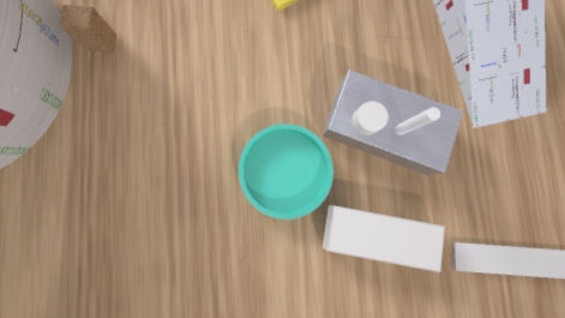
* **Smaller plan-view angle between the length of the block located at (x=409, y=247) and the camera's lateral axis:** 10 deg
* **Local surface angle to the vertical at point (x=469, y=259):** 90 deg
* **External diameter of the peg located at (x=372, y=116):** 21 mm
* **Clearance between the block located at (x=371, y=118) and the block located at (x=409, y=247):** 37 mm
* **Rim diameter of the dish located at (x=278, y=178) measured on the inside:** 64 mm
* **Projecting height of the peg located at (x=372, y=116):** 16 mm
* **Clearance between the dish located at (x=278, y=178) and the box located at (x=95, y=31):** 136 mm
